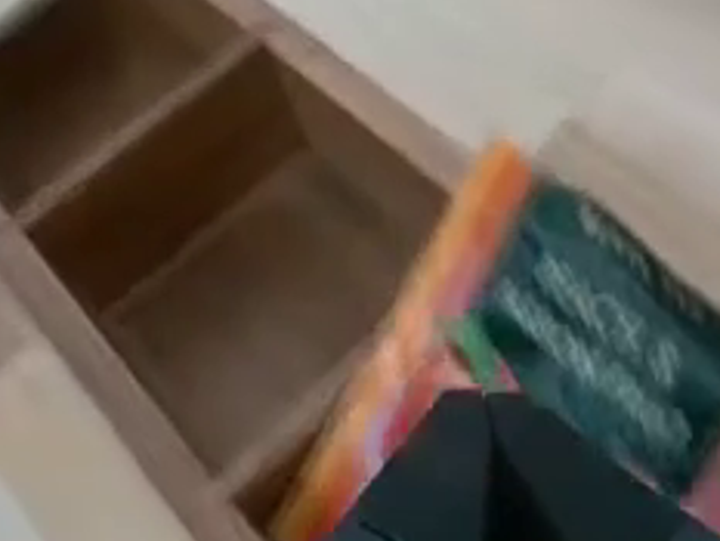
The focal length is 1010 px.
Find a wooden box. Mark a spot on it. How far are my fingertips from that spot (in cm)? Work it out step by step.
Where the fingertips would meet: at (485, 426), depth: about 10.9 cm
Wooden box: at (186, 174), depth: about 22.1 cm
Ahead = object depth - fingertip depth = 22.1 - 10.9 = 11.2 cm
Right of the fingertips: about -5.5 cm
Down from the fingertips: about -3.6 cm
Total distance = sqrt(ahead^2 + right^2 + down^2) = sqrt(11.2^2 + (-5.5)^2 + (-3.6)^2) = 13.0 cm
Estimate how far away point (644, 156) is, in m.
0.23
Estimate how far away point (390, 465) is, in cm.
8.7
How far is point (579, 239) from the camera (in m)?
0.14
